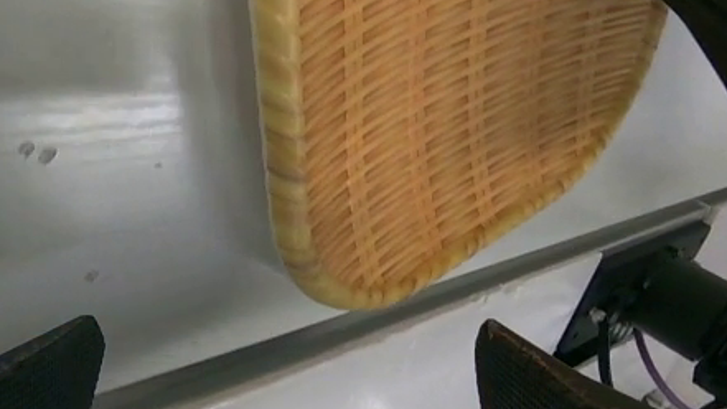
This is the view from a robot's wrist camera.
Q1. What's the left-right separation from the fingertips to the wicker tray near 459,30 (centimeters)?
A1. 5 cm right, approximately.

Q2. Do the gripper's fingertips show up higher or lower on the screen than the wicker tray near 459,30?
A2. The gripper's fingertips are lower in the photo.

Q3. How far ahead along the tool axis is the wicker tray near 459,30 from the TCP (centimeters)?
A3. 11 cm ahead.

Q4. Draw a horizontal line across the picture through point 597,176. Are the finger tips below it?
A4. Yes.

